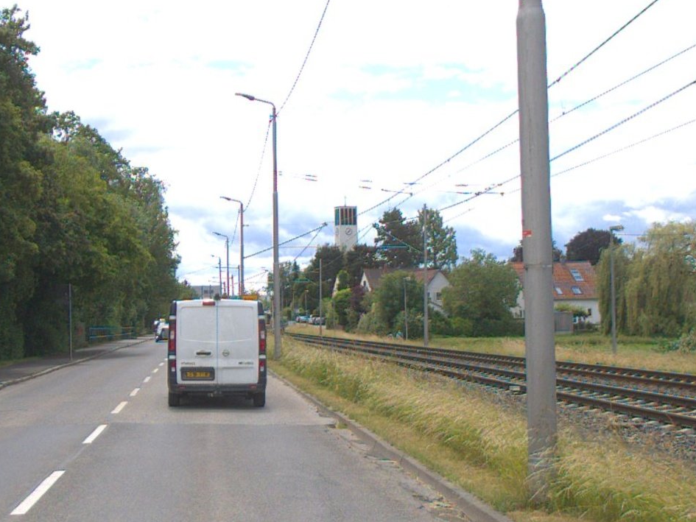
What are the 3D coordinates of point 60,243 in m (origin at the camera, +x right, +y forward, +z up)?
(-11.48, 46.90, 0.71)

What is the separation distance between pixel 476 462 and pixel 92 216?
47.5m

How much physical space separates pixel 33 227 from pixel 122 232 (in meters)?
20.4

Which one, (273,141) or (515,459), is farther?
(273,141)

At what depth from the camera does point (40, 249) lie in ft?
151

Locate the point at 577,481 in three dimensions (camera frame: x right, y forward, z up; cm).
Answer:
(172, 906, -158)

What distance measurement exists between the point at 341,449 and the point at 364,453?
618 mm

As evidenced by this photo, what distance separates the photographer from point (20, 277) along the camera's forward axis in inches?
1900

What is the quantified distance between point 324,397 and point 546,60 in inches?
567

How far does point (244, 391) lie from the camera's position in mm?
20964

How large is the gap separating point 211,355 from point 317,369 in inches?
282

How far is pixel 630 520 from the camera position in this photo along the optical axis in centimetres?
855

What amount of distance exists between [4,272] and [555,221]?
3493 centimetres

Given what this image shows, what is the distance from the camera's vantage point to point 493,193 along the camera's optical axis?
4296 cm

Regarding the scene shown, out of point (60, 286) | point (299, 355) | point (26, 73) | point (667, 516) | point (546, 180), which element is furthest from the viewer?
point (60, 286)

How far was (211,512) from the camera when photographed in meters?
9.75

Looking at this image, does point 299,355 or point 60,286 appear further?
point 60,286

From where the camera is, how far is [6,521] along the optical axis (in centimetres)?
905

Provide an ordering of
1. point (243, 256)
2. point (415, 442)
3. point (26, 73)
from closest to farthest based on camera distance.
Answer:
point (415, 442)
point (26, 73)
point (243, 256)

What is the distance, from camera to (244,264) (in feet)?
243

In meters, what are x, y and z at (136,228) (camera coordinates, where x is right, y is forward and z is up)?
(-10.90, 60.91, 1.60)

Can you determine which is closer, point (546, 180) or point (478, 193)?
point (546, 180)

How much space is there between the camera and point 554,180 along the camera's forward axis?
9.64 m
